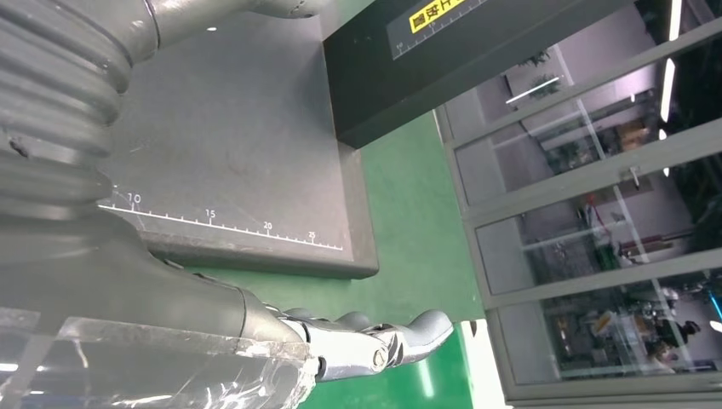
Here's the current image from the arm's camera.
Operator: Tell me the distance between the camera and the surface at (455, 70).
1. 31.1 cm
2. 44.6 cm
Robot: 1. 31.1 cm
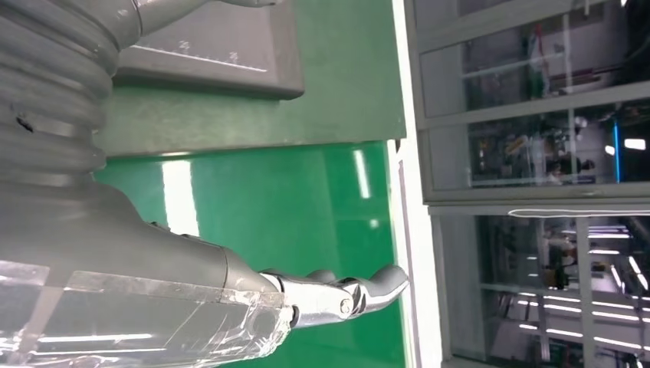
Operator: Tell me the distance between the camera and the surface at (103, 139).
1. 23.3 cm
2. 35.5 cm
3. 54.2 cm
Robot: 1. 23.3 cm
